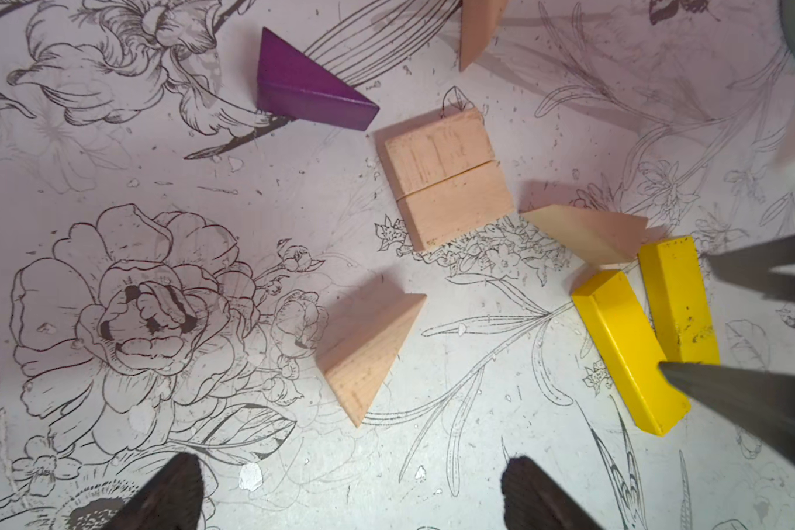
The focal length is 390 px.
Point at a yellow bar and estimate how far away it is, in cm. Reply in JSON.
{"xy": [605, 302], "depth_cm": 23.0}
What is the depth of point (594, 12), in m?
0.26
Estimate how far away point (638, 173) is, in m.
0.26
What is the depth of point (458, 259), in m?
0.23
